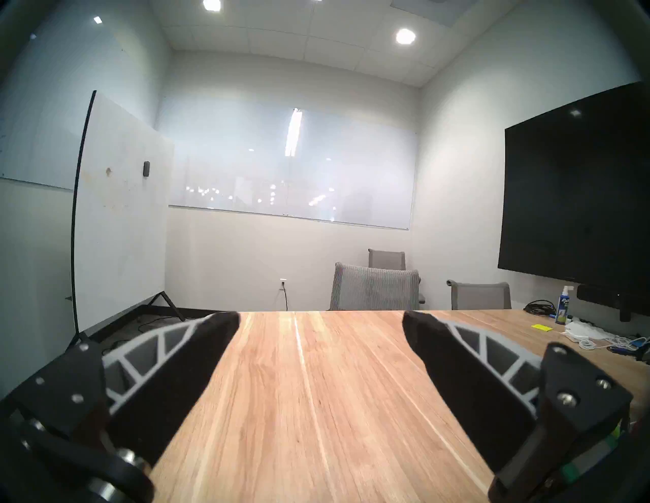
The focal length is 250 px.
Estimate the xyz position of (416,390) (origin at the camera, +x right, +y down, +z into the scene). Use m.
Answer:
(0.197, 0.297, 0.494)

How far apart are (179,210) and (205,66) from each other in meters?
1.679

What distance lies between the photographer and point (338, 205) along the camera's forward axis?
111.13 inches

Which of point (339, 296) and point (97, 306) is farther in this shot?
point (97, 306)

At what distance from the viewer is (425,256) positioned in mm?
2634

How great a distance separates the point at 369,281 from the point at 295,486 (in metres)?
1.093

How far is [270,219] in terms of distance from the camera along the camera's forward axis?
2.711m

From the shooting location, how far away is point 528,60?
52.53 inches

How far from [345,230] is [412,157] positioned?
1.227 meters

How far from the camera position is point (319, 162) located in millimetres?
2758

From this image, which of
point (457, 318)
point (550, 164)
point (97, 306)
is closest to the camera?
point (457, 318)

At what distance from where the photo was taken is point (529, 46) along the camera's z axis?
129.4 cm

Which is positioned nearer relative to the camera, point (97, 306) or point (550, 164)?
point (550, 164)

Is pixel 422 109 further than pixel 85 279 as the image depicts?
Yes

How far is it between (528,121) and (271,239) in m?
2.435

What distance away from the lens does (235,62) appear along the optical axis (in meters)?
2.523

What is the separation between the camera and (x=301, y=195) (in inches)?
108.15

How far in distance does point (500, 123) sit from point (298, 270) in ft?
7.641

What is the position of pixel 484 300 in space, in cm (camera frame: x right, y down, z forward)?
(89.1, 27.6, 129.1)

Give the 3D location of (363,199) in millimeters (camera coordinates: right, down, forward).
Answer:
(472, -594, 2866)

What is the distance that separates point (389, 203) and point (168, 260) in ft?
8.504

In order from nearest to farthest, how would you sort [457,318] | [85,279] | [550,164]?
[457,318] → [550,164] → [85,279]

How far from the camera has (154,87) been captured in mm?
2218
